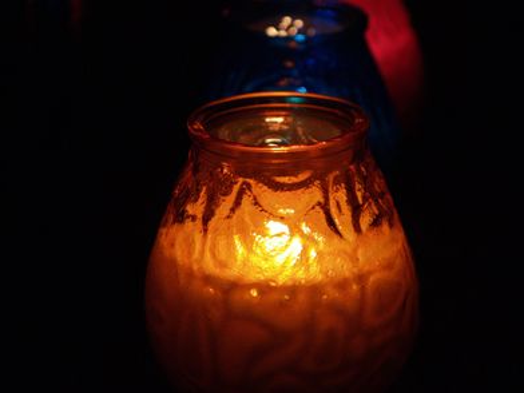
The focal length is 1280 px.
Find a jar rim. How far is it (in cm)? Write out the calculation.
Position in the image: (278, 103)
Edges: (187, 126), (368, 123)
Apparent size = √((368 − 187)² + (126 − 123)²) = 181 px
True size ≈ 6.0 cm
Depth = focal length × true size / apparent size = 1280 × 6.0 / 181 = 42.4 cm
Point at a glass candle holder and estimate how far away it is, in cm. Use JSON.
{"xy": [282, 266], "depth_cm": 40.9}
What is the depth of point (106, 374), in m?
0.476
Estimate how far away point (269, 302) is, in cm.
40.6
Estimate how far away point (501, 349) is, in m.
0.484
